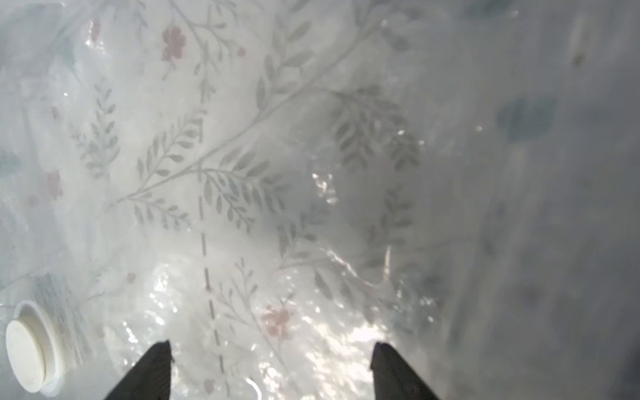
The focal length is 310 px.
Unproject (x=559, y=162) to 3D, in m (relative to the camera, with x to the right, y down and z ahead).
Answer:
(0.059, -0.009, 0.087)

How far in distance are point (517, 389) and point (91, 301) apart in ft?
0.608

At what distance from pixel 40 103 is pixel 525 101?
208mm

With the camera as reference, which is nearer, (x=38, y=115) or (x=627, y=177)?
(x=627, y=177)

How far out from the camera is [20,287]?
0.170m

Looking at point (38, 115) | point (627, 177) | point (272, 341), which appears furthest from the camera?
point (38, 115)

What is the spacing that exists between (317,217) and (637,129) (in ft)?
0.265

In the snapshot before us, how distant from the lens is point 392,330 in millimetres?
106

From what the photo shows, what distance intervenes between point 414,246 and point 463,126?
1.38 inches

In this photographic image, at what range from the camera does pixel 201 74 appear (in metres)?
0.112

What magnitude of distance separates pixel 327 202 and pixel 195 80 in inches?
2.67

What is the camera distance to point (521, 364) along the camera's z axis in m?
0.097

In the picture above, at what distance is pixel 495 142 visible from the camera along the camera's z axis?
0.090 metres

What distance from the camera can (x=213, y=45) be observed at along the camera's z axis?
109 mm

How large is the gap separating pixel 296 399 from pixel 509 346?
0.245 feet

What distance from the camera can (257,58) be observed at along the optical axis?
0.345ft

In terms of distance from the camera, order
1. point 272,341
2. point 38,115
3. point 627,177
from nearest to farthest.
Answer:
point 627,177 < point 272,341 < point 38,115

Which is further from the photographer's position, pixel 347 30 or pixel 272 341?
pixel 272 341

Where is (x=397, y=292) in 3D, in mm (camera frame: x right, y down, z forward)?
(23, 27, 104)

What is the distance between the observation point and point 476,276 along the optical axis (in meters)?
0.097

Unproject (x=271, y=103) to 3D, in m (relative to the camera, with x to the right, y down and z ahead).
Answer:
(-0.017, -0.032, 0.106)

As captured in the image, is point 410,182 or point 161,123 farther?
point 161,123

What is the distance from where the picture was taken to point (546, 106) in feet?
0.282
